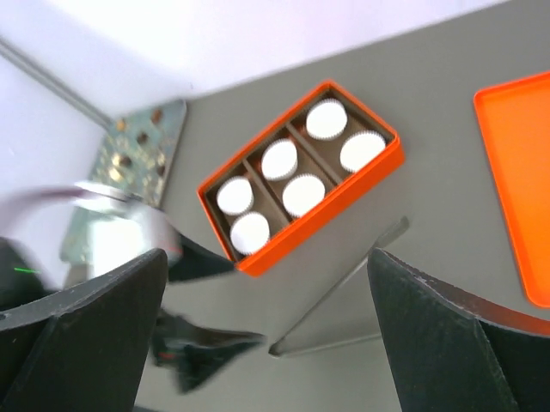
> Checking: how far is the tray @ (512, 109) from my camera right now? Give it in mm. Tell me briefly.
The distance between the lens and the tray @ (512, 109) is 481mm.
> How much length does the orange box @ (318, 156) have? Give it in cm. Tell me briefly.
End to end, the orange box @ (318, 156) spans about 32.5cm.
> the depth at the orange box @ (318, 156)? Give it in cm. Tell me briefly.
The range from the camera to the orange box @ (318, 156) is 55.4cm.
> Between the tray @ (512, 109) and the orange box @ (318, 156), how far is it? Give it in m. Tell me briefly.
Between the orange box @ (318, 156) and the tray @ (512, 109), the distance is 0.288m.
